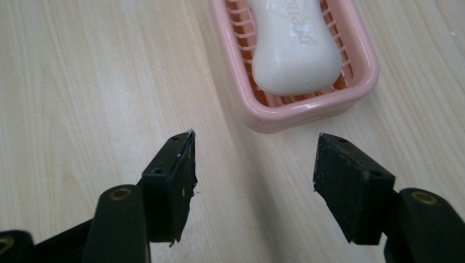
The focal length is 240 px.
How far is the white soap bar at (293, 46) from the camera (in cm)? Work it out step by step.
Physical size: about 4.3 cm
Edges: (256, 48), (334, 44)
Size in the image = sqrt((334 - 256)^2 + (48 - 44)^2) = 78 px
Distance = focal length * physical size / size in the image = 240 * 4.3 / 78 = 13.2 cm
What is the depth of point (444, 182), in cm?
15.6
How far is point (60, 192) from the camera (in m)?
0.165
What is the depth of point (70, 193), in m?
0.164
